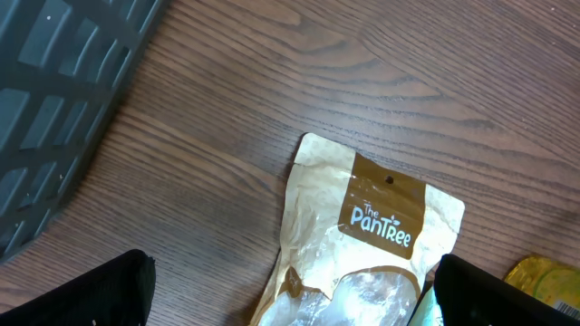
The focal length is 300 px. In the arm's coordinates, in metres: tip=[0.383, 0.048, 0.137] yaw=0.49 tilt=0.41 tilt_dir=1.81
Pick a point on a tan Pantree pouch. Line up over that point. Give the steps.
Tan Pantree pouch: pixel (372, 222)
Going straight down, the gripper lands at: (270, 195)
Error right in the picture ~ 0.073 m
Error up in the picture ~ -0.015 m
Picture right, in the arm's axes = (cos(yaw), sin(yaw)) = (cos(0.49), sin(0.49)) = (0.882, 0.471)
Picture up, in the arm's axes = (-sin(yaw), cos(yaw)) = (-0.471, 0.882)
Move = error right * picture right + error up * picture up = 0.073 * (0.882, 0.471) + (-0.015) * (-0.471, 0.882) = (0.071, 0.021) m
Goal = tip + move = (0.383, 0.048) + (0.071, 0.021) = (0.454, 0.069) m
Distance to move = sqrt(0.071**2 + 0.021**2) = 0.074 m
Lined up before moving (within 0.02 m)? 0.074 >= 0.02, so no
